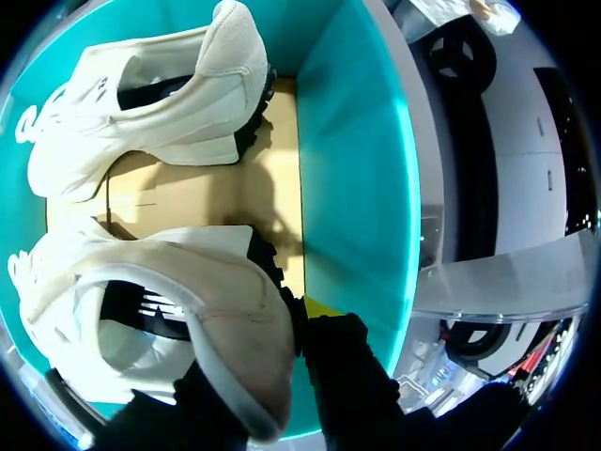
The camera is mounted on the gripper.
Estimate the distance that separates the point at column 408, row 194 and the point at column 272, row 194. (Unit: inches) Use a full sentence.
A straight line from the point at column 408, row 194 to the point at column 272, row 194 would be 5.4 inches long.

The point at column 293, row 149 or the point at column 455, row 249, farther from camera? Use a full sentence.
Of the point at column 293, row 149 and the point at column 455, row 249, the more remote from the camera is the point at column 455, row 249.

Is the point at column 408, row 194 at less than 1 inch from the camera? Write 1 for yes and 0 for no.
0

